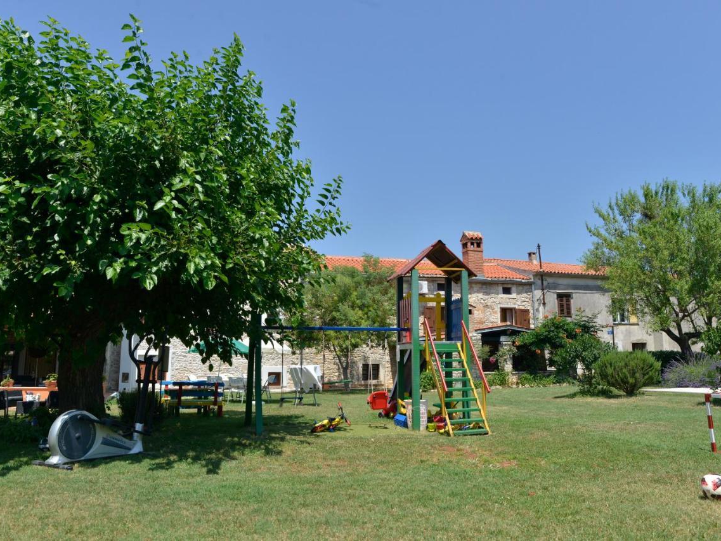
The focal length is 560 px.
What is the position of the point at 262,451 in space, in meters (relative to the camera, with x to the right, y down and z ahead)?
(-1.52, 2.81, 8.77)

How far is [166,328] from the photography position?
9568 millimetres

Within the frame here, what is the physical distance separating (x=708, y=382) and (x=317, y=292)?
1550cm

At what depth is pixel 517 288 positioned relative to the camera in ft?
109

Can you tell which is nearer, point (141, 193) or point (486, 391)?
point (141, 193)

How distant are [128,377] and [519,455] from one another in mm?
20533

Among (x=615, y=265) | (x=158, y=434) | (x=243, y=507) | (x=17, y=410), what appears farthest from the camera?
(x=615, y=265)

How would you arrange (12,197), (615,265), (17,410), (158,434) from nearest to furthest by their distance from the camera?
(12,197)
(158,434)
(17,410)
(615,265)

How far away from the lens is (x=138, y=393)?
403 inches

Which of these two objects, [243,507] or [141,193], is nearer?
[243,507]

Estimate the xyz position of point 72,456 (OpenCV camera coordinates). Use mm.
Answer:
(-3830, 2482, 7527)

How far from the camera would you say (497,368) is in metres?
29.4

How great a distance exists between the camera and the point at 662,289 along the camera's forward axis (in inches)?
1033

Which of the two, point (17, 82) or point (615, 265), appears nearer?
point (17, 82)

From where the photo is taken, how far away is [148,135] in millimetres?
7664

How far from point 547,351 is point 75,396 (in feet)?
80.6

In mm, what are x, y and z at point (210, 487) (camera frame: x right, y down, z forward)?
(-1683, 2431, 6331)

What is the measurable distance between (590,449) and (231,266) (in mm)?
5926

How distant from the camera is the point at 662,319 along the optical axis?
83.9 ft

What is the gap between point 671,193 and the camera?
29.1 metres

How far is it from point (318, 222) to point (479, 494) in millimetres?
5799

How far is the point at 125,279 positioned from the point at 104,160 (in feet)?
5.55

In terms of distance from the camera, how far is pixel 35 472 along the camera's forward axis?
22.8 ft
